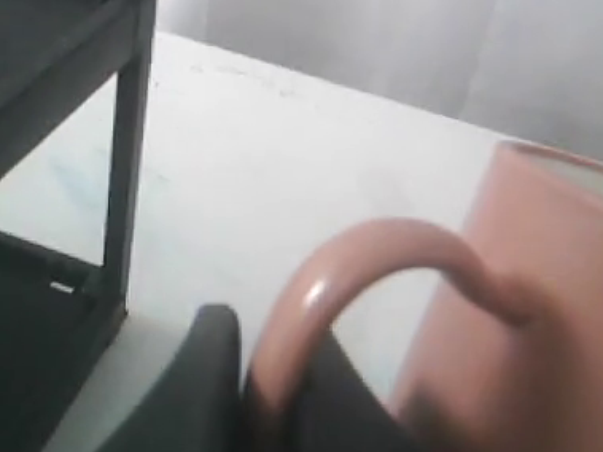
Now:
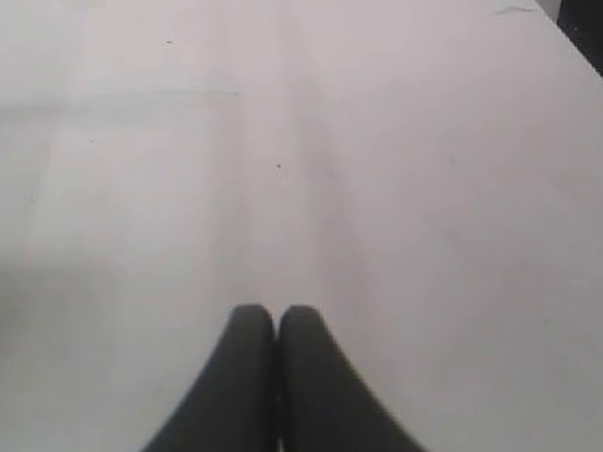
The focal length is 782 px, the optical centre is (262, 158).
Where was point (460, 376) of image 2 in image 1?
out of view
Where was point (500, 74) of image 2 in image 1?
out of view
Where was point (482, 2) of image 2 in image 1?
out of view
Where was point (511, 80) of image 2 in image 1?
out of view
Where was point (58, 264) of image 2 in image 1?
out of view
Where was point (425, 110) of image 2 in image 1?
out of view
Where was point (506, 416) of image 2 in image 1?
out of view
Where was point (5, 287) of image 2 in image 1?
out of view
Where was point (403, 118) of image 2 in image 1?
out of view
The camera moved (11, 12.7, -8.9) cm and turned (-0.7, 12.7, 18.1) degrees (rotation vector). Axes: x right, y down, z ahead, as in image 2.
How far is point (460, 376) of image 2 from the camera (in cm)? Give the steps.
Match in image 1: out of view, so can't triangulate
Depth by eye: about 30.7 cm
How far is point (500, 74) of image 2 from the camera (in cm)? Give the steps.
Match in image 1: out of view, so can't triangulate
Depth by eye: about 51.2 cm
